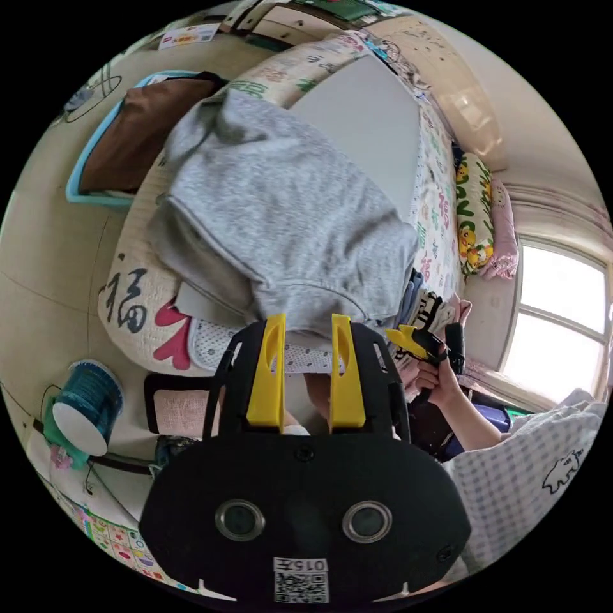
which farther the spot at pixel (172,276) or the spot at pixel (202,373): the spot at pixel (202,373)
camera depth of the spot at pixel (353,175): 29.9 centimetres
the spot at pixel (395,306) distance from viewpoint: 43.0 centimetres
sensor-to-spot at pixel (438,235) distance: 70.4 centimetres
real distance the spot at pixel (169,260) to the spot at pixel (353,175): 36.6 centimetres
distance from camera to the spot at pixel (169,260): 18.8 centimetres
